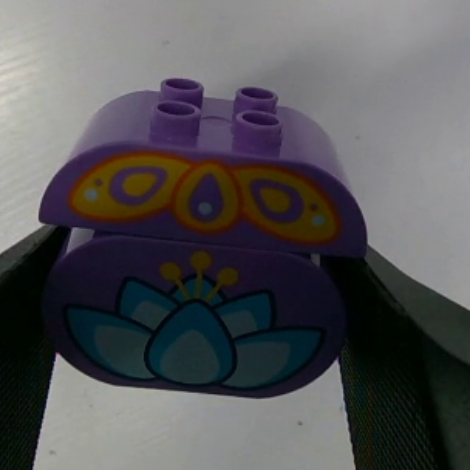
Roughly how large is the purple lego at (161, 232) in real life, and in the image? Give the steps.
Real size ≈ 5.9 cm
Edge pixels: (45, 221), (364, 252)
Size in the image = √((364 − 45)² + (252 − 221)²) = 321 px
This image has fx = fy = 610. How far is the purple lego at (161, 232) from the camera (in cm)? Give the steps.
Distance = focal length × real size ÷ size in the image = 610 × 5.9 ÷ 321 = 11.2 cm
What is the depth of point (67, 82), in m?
0.28
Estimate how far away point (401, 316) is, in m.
0.09
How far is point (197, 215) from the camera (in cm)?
10.9
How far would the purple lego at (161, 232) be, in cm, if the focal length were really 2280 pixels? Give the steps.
Distance = focal length × real size ÷ size in the image = 2280 × 5.9 ÷ 321 = 41.9 cm
